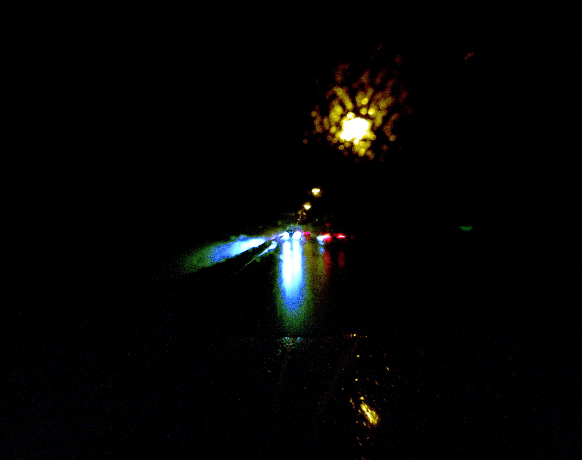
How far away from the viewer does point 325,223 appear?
43396 mm

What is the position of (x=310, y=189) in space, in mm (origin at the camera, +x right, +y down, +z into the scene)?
(1586, -3677, 17407)

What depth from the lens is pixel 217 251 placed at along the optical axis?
9.06 metres

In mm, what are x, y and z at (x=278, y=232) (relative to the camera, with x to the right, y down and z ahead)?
(-3156, -49, 46343)

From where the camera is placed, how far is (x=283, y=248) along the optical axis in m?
18.6

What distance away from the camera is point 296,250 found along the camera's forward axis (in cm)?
1670

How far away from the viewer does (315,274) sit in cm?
758

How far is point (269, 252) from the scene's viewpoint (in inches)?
623

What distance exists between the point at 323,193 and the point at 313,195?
1.47 m

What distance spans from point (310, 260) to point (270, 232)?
2136 centimetres

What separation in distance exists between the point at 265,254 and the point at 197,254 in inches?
301

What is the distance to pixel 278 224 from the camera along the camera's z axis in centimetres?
4741

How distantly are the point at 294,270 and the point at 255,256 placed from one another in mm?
4428

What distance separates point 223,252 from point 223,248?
256 mm

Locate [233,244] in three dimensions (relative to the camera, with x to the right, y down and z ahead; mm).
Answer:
(-3289, 675, 11478)

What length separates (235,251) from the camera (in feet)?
38.8

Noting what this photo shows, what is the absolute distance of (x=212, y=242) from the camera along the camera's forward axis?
8802 mm
